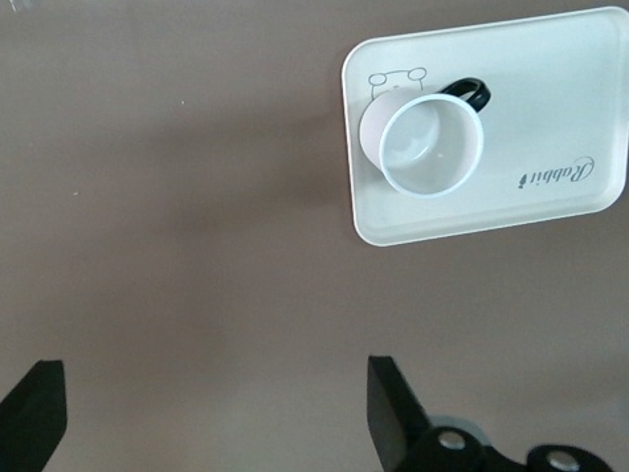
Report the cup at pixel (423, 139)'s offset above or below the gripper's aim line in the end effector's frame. 0.07 m up
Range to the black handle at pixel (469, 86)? 0.49 m
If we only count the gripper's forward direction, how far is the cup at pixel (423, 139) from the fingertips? 0.38 m
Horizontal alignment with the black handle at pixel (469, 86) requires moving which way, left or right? Right
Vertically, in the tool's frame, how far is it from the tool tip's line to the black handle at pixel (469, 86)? 0.12 m up
